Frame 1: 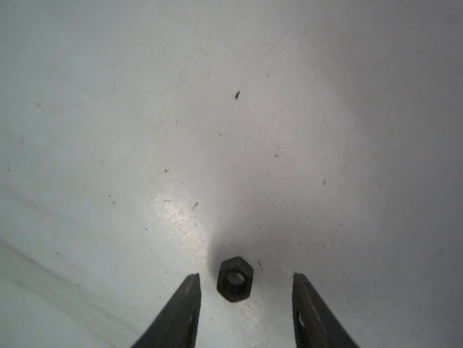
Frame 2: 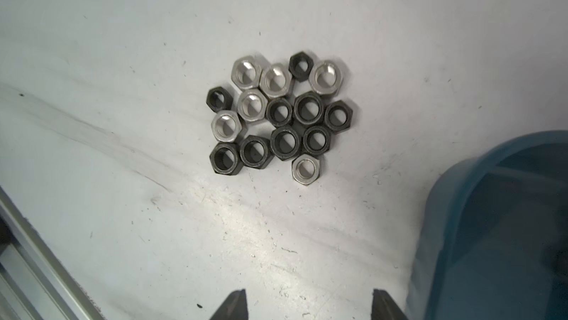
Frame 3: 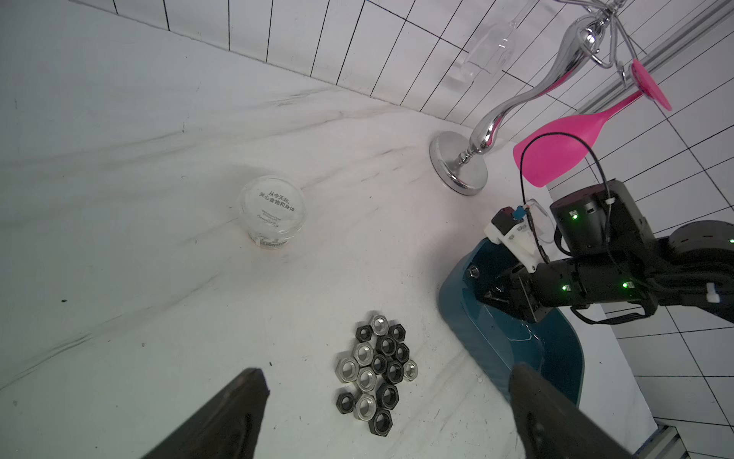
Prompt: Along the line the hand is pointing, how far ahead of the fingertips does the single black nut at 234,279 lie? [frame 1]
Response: 0.7 centimetres

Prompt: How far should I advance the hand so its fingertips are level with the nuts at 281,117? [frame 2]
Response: 12.3 centimetres

